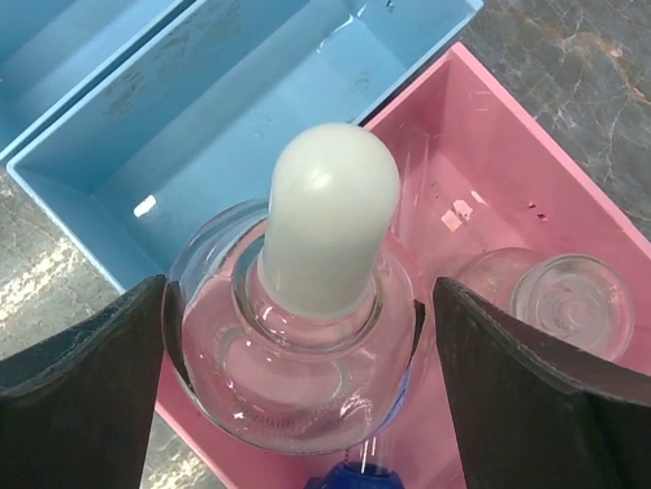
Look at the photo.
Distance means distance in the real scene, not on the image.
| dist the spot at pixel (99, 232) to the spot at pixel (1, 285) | 7.8 cm |
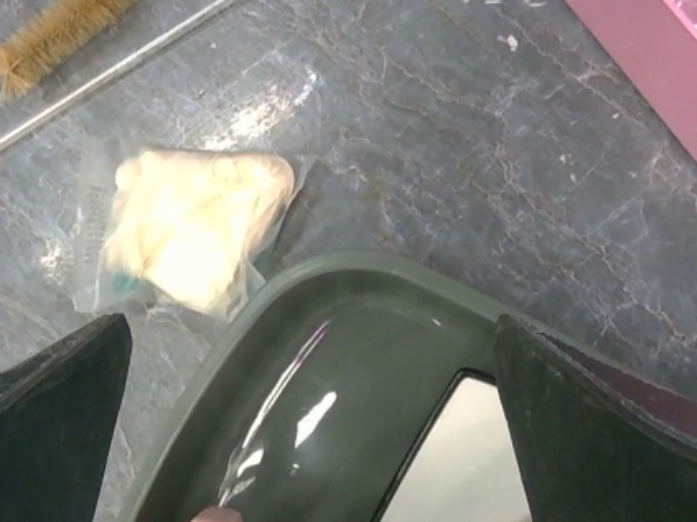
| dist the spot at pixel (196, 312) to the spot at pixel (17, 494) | 25.2 cm |
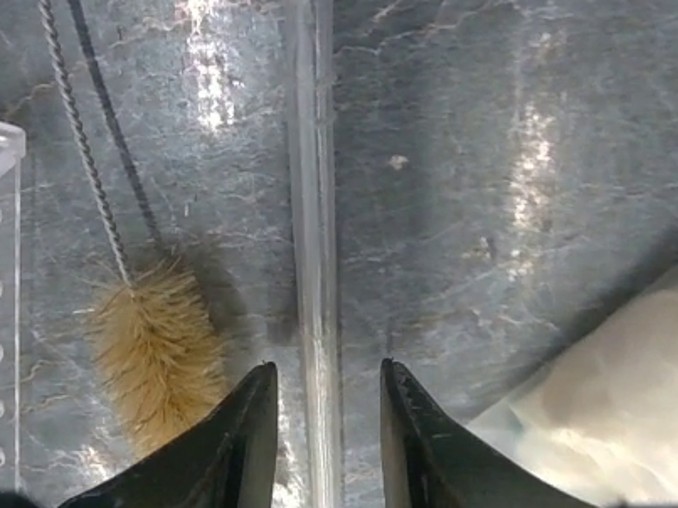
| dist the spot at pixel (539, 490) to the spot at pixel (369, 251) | 7.1 cm |
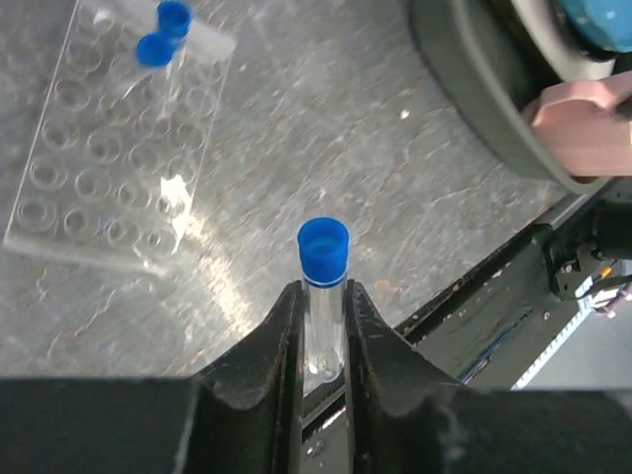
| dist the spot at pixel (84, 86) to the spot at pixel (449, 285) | 31.0 cm |
